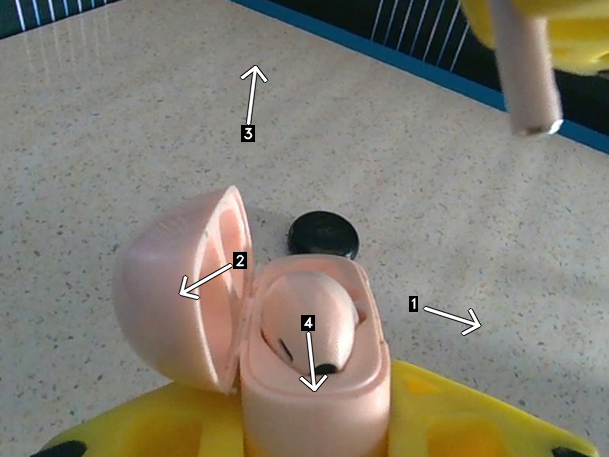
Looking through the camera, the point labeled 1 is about 0.338 meters away.
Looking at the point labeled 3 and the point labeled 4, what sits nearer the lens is the point labeled 4.
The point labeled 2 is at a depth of 0.061 meters.
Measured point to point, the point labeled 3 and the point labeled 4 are 0.514 meters apart.
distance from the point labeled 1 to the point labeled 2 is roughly 0.311 meters
